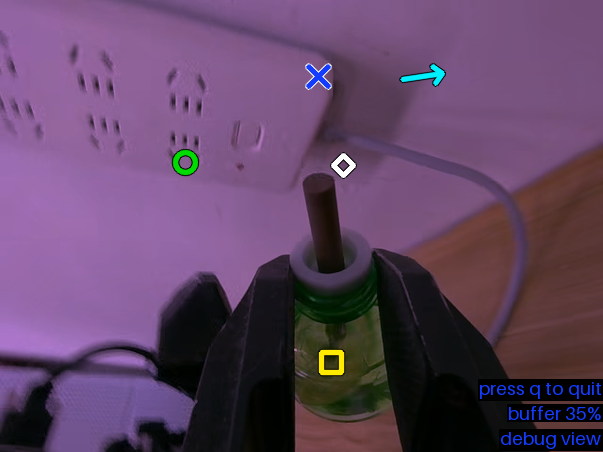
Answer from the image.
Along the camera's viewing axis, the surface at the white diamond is 10.6 inches out.
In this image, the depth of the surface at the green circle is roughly 8.6 inches.
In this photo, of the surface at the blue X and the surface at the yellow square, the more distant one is the surface at the blue X.
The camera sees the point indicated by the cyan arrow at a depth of 8.0 inches.
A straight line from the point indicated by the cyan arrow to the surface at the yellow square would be 7.0 inches long.
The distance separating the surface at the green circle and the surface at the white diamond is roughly 4.4 inches.
